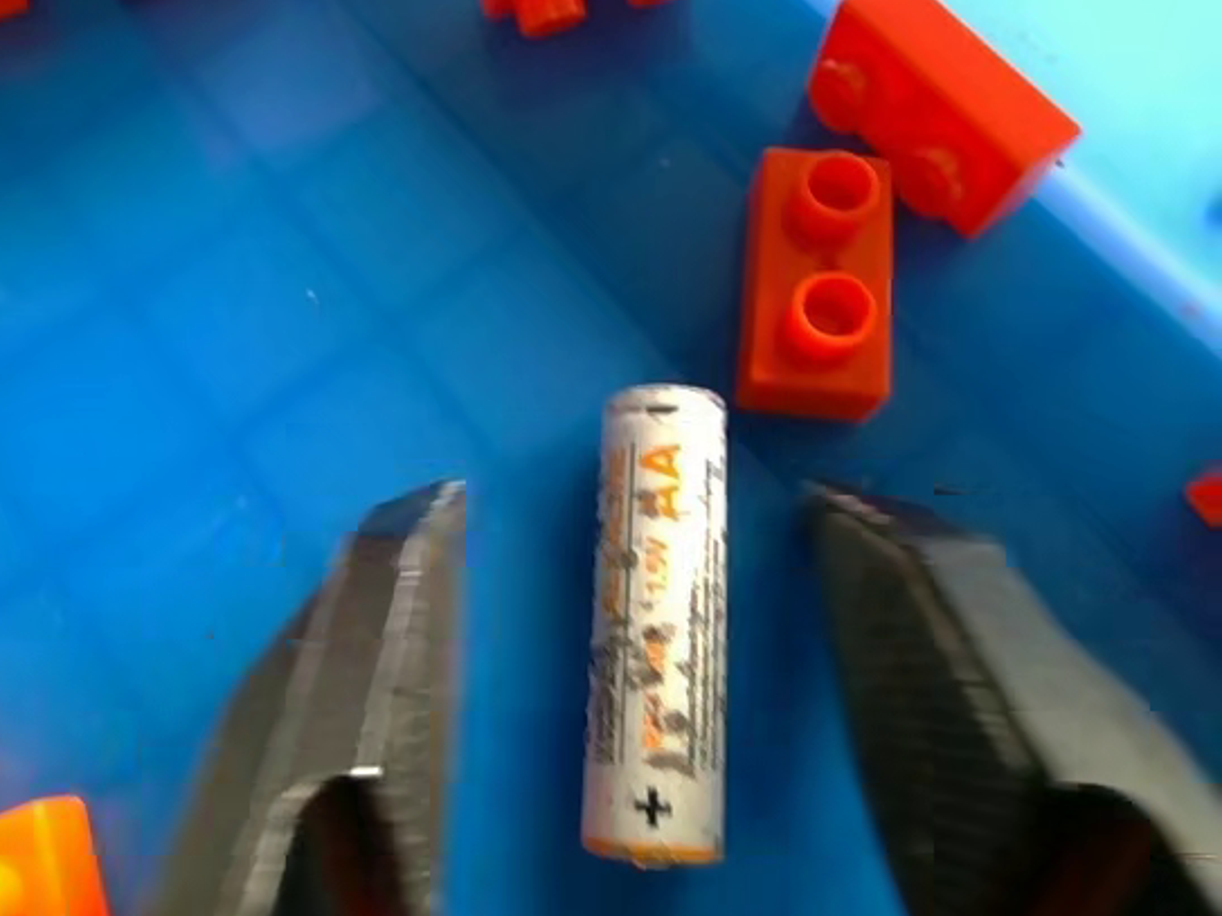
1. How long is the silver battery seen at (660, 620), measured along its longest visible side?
It measures roughly 5.1 centimeters.
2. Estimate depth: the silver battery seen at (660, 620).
I'd estimate 9.4 centimeters.
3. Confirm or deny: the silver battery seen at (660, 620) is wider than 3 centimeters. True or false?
false
